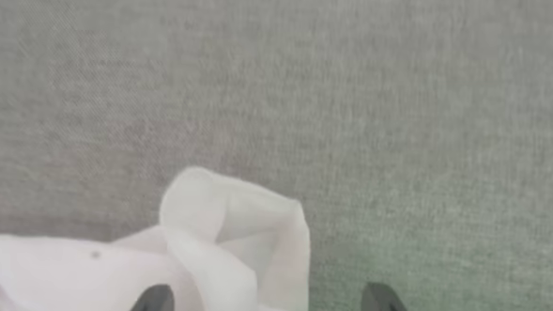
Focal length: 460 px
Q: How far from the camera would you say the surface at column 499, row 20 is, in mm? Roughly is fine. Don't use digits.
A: One hundred sixty-two millimetres
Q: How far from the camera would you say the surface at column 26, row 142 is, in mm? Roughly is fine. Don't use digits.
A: One hundred fifty-two millimetres
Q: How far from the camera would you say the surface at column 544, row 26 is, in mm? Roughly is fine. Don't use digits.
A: One hundred sixty-one millimetres
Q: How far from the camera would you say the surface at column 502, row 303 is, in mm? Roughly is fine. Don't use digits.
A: One hundred twenty-seven millimetres
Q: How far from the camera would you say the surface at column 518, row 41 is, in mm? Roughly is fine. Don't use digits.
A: One hundred fifty-nine millimetres
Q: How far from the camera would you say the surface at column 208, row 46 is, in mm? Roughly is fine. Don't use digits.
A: One hundred sixty-four millimetres
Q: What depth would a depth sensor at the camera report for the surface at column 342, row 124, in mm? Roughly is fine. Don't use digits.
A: One hundred fifty millimetres
